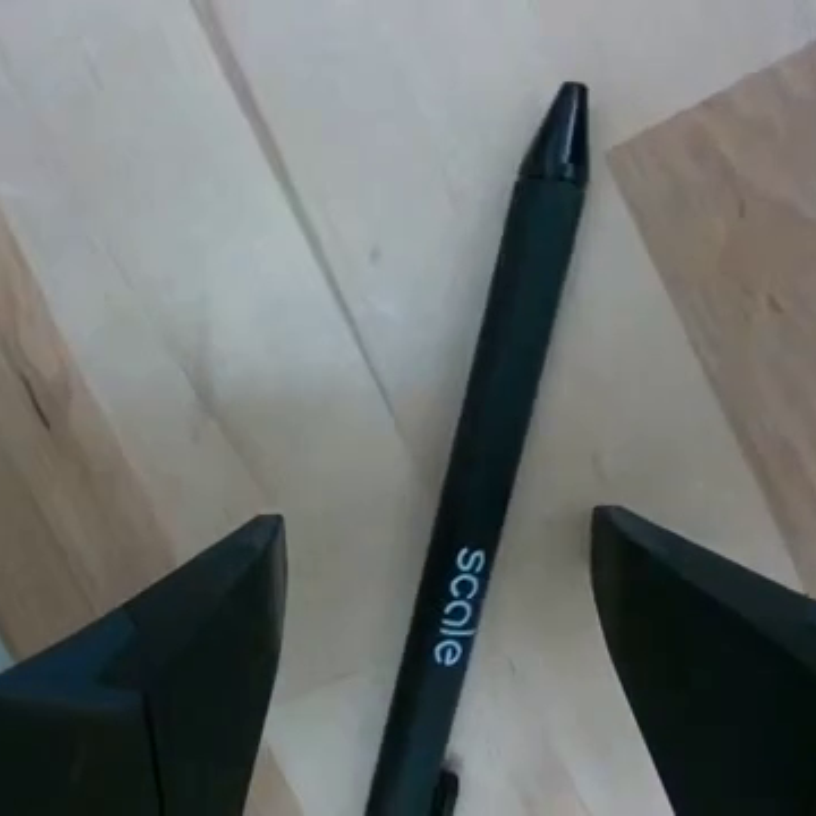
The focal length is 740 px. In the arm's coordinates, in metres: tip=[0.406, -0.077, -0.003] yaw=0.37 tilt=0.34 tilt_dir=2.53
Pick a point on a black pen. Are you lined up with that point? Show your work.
Black pen: at (490, 443)
Where the gripper would land: (433, 543)
Gap right in the image ≈ 0.008 m
Gap up in the image ≈ 0.016 m
Image right, in the arm's axes = (cos(yaw), sin(yaw)) = (cos(0.37), sin(0.37)) = (0.932, 0.362)
Image up, in the arm's axes = (-sin(yaw), cos(yaw)) = (-0.362, 0.932)
Move = gap right × image right + gap up × image up = 0.008 × (0.932, 0.362) + 0.016 × (-0.362, 0.932) = (0.002, 0.018) m
Target = tip + move = (0.406, -0.077) + (0.002, 0.018) = (0.408, -0.059) m
Length of the move = √(0.002² + 0.018²) = 0.018 m
Lined up (within 0.02 m)? 0.018 < 0.02, so yes
